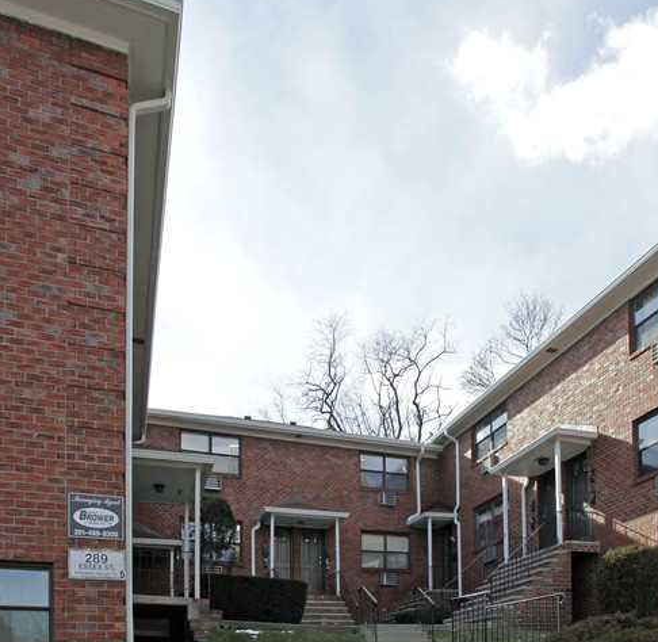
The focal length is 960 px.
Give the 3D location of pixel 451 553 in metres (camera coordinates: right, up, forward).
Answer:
(3.39, -6.42, 26.05)

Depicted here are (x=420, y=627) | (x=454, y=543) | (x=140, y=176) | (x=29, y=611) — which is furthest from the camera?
(x=454, y=543)

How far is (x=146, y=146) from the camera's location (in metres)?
13.1

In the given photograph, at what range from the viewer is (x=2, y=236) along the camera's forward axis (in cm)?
1011

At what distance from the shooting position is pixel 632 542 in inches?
678

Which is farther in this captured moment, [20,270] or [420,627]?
[420,627]

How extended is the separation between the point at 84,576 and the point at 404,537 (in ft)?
58.6

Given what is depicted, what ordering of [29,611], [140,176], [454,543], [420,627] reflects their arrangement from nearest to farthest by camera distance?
[29,611], [140,176], [420,627], [454,543]

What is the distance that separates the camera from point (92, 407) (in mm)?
9962

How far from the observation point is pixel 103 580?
9.44 metres

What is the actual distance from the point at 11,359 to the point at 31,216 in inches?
62.4

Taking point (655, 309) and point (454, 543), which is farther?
point (454, 543)

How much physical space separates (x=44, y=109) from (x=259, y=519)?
1513cm

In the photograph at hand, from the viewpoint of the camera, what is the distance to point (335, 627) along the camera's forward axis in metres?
19.3

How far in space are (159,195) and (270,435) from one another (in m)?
12.8

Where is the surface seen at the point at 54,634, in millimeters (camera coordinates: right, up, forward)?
(-2634, -3012, 9150)

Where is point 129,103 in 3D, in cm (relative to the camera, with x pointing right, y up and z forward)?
(-242, 263, 1199)

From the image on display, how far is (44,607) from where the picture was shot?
30.3ft

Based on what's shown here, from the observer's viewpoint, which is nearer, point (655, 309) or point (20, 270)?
point (20, 270)

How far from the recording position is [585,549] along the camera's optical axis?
18.2 m

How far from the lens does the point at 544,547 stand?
20.2 m

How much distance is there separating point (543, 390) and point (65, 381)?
566 inches

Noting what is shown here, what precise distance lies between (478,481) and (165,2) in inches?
661
